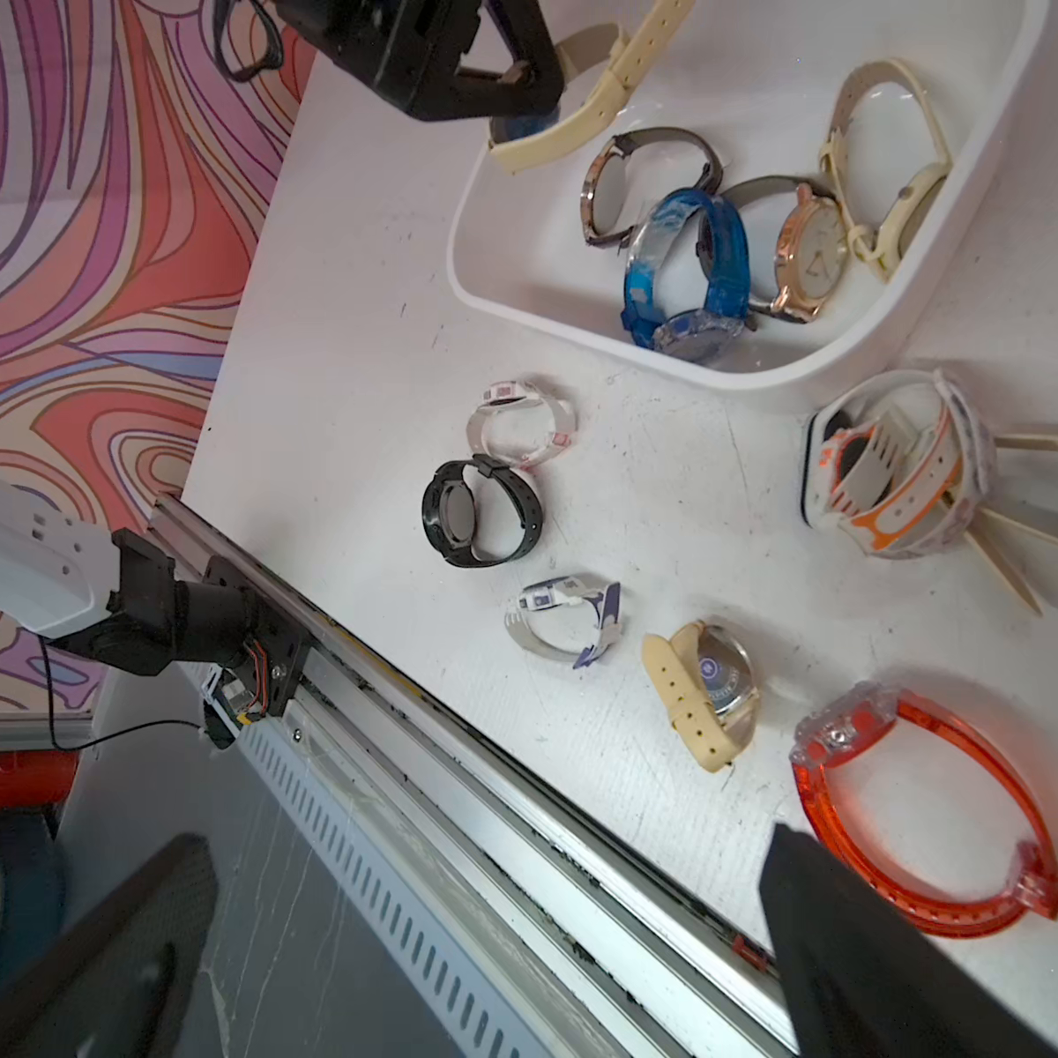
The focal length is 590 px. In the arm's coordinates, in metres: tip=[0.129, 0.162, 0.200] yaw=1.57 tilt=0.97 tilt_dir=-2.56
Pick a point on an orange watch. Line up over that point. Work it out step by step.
Orange watch: pixel (934, 813)
Where the gripper would land: (790, 789)
Offset right in the picture ≈ 0.041 m
Offset up in the picture ≈ -0.007 m
Picture right, in the arm's axes = (cos(yaw), sin(yaw)) = (cos(1.57), sin(1.57)) = (0.001, 1.000)
Picture up, in the arm's axes = (-sin(yaw), cos(yaw)) = (-1.000, 0.001)
Move = offset right * picture right + offset up * picture up = 0.041 * (0.001, 1.000) + (-0.007) * (-1.000, 0.001) = (0.007, 0.041) m
Goal = tip + move = (0.129, 0.162) + (0.007, 0.041) = (0.136, 0.203) m
Length of the move = sqrt(0.007^2 + 0.041^2) = 0.042 m
Lined up before the move (within 0.02 m)? 0.042 >= 0.02, so no
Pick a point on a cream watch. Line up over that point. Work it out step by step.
Cream watch: pixel (887, 154)
Where the gripper would land: (790, 789)
Offset right in the picture ≈ 0.068 m
Offset up in the picture ≈ 0.244 m
Picture right, in the arm's axes = (cos(yaw), sin(yaw)) = (cos(1.57), sin(1.57)) = (0.001, 1.000)
Picture up, in the arm's axes = (-sin(yaw), cos(yaw)) = (-1.000, 0.001)
Move = offset right * picture right + offset up * picture up = 0.068 * (0.001, 1.000) + 0.244 * (-1.000, 0.001) = (-0.244, 0.068) m
Goal = tip + move = (0.129, 0.162) + (-0.244, 0.068) = (-0.115, 0.230) m
Length of the move = sqrt((-0.244)^2 + 0.068^2) = 0.253 m
Lined up before the move (within 0.02 m)? 0.253 >= 0.02, so no
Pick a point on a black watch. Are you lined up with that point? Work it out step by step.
Black watch: pixel (479, 511)
Where the gripper would land: (790, 789)
Offset right in the picture ≈ -0.174 m
Offset up in the picture ≈ 0.141 m
Picture right, in the arm's axes = (cos(yaw), sin(yaw)) = (cos(1.57), sin(1.57)) = (0.001, 1.000)
Picture up, in the arm's axes = (-sin(yaw), cos(yaw)) = (-1.000, 0.001)
Move = offset right * picture right + offset up * picture up = -0.174 * (0.001, 1.000) + 0.141 * (-1.000, 0.001) = (-0.141, -0.174) m
Goal = tip + move = (0.129, 0.162) + (-0.141, -0.174) = (-0.012, -0.012) m
Length of the move = sqrt((-0.141)^2 + (-0.174)^2) = 0.224 m
Lined up (within 0.02 m)? 0.224 >= 0.02, so no
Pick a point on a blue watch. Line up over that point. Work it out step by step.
Blue watch: pixel (687, 257)
Where the gripper would land: (790, 789)
Offset right in the picture ≈ -0.025 m
Offset up in the picture ≈ 0.245 m
Picture right, in the arm's axes = (cos(yaw), sin(yaw)) = (cos(1.57), sin(1.57)) = (0.001, 1.000)
Picture up, in the arm's axes = (-sin(yaw), cos(yaw)) = (-1.000, 0.001)
Move = offset right * picture right + offset up * picture up = -0.025 * (0.001, 1.000) + 0.245 * (-1.000, 0.001) = (-0.245, -0.025) m
Goal = tip + move = (0.129, 0.162) + (-0.245, -0.025) = (-0.116, 0.137) m
Length of the move = sqrt((-0.245)^2 + (-0.025)^2) = 0.246 m
Lined up before the move (within 0.02 m)? 0.246 >= 0.02, so no
